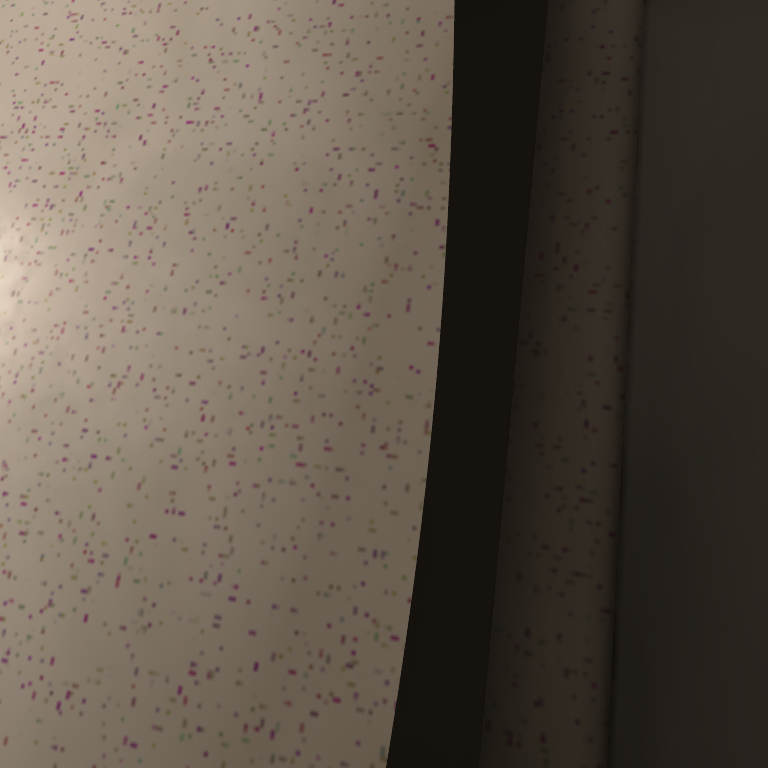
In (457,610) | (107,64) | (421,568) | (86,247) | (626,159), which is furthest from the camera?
(107,64)

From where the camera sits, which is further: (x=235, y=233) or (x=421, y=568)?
(x=235, y=233)

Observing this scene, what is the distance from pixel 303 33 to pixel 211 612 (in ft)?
3.499

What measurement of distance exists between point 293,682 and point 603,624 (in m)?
0.447

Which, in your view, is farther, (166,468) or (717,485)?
(166,468)

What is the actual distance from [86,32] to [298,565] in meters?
1.207

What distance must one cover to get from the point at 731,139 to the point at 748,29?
0.273 ft

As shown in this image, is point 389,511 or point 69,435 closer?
point 389,511

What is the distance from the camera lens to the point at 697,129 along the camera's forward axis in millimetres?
588

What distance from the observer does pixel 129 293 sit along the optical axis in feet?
3.479

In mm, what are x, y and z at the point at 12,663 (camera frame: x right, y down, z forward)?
(-601, 452, 934)

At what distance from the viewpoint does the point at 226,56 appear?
1.150 meters

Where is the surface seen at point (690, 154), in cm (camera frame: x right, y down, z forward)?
(32.1, -24.1, 60.6)

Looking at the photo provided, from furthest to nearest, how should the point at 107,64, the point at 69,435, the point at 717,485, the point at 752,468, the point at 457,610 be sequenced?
1. the point at 107,64
2. the point at 69,435
3. the point at 717,485
4. the point at 752,468
5. the point at 457,610

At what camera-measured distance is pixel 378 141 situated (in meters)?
1.033

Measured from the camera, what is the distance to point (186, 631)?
891 millimetres

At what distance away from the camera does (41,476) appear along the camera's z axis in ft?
3.299

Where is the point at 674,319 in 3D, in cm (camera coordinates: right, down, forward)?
(30.7, -6.8, 61.0)

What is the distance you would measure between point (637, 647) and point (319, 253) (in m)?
0.745

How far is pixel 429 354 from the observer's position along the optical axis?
92.0 centimetres

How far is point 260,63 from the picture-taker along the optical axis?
3.702ft

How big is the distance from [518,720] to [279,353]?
647 millimetres

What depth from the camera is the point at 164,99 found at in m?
1.155
